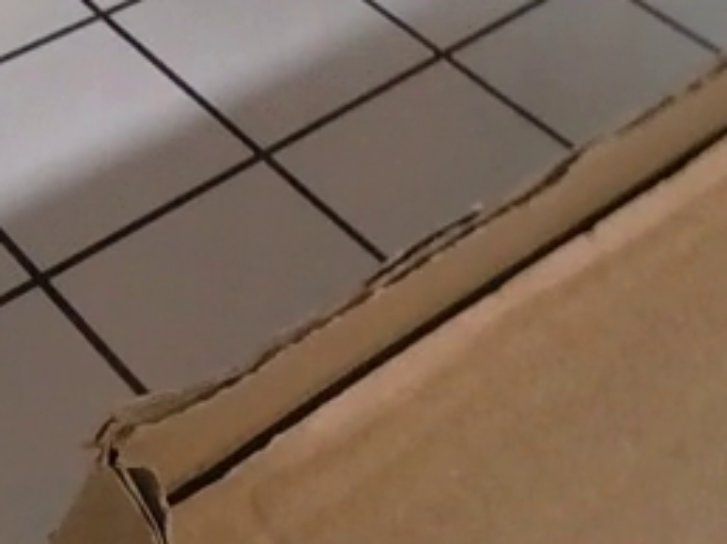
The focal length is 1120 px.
Query: Check whether the distance from the camera to the spot at (1, 114) is below 1 metre. Answer yes or no.
Result: yes
Query: Tell me which of the spot at (294, 69) and the spot at (136, 376) is more distant from the lens.
Result: the spot at (294, 69)
Query: Could you estimate how far the spot at (429, 193) is from the camera?
Result: approximately 0.417 metres
Query: How far apart are the spot at (142, 122) and the spot at (294, 69) in real space, point to point?
Result: approximately 0.070 metres
Query: Tell me if the spot at (142, 122) is farther away than the spot at (7, 522). Answer yes or no.
Result: yes
Query: Please tell me the depth of the spot at (145, 317) as seen from the camera.
Result: approximately 0.357 metres
Query: How far apart, point to point, are the spot at (7, 522) and the spot at (429, 193)?
Result: approximately 0.195 metres
Query: Now find how far the spot at (145, 317) is from the spot at (136, 376).
Result: approximately 0.023 metres
